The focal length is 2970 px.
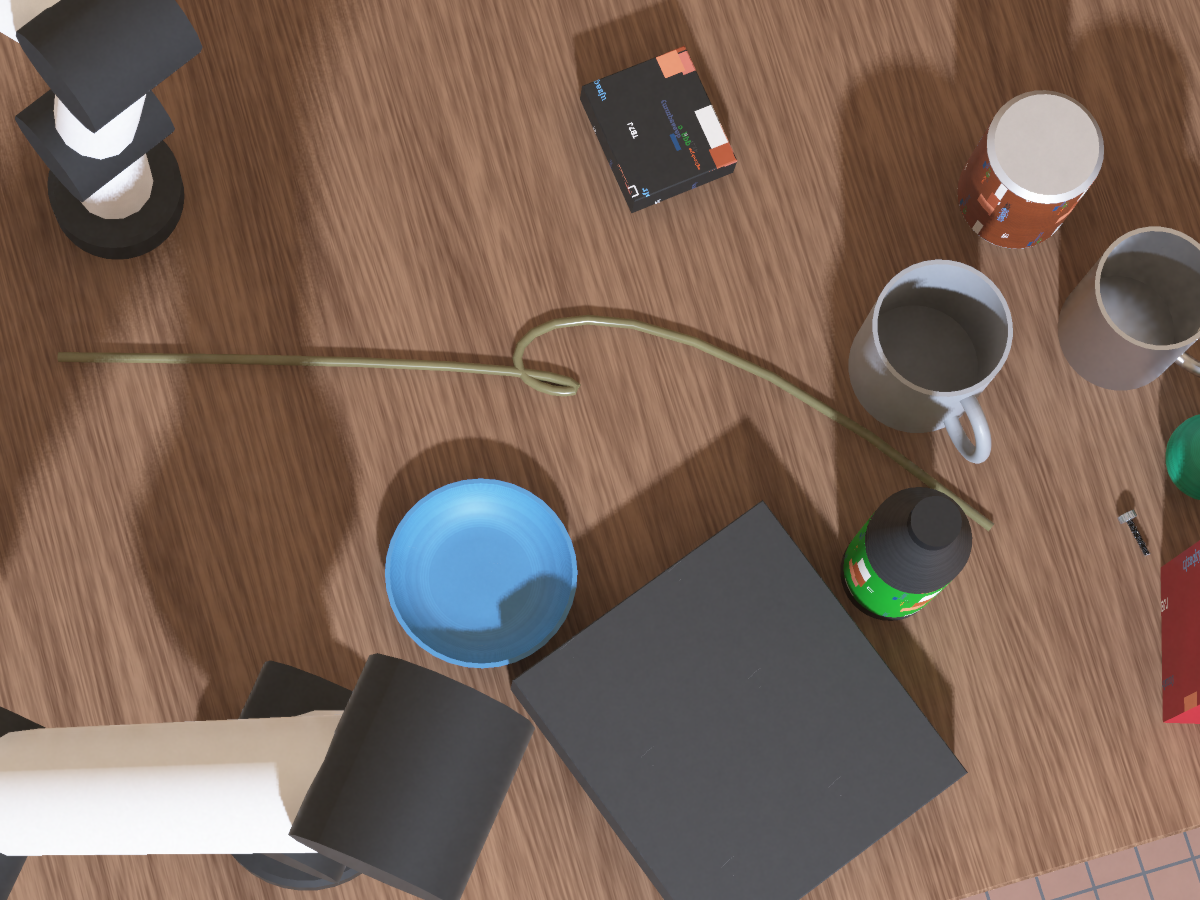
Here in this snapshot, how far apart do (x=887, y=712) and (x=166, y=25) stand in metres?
0.643

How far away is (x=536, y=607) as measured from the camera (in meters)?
1.873

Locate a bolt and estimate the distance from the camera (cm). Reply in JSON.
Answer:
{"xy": [1134, 530], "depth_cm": 190.7}

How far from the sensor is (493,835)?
6.060 feet

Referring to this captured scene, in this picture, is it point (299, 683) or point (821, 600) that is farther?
point (821, 600)

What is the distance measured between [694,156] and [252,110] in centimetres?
29.0

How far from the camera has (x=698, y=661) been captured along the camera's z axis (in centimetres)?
183.2

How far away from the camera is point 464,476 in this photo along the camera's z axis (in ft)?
6.214

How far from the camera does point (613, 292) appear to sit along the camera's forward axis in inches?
75.83

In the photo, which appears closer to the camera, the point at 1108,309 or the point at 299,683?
the point at 299,683

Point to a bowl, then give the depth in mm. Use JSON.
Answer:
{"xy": [481, 573], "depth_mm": 1877}

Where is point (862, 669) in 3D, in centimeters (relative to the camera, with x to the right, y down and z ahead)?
(16.2, 13.6, 183.8)

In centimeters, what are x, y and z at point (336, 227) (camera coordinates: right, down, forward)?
(-17.1, -14.4, 192.3)

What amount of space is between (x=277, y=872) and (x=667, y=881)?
23.6 cm

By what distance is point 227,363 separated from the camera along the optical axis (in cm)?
189.6

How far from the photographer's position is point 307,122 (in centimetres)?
193.7

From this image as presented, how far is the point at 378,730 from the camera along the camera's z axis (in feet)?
4.816

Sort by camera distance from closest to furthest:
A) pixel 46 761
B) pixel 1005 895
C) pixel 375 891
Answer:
pixel 46 761
pixel 375 891
pixel 1005 895

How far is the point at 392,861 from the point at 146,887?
1.391 feet
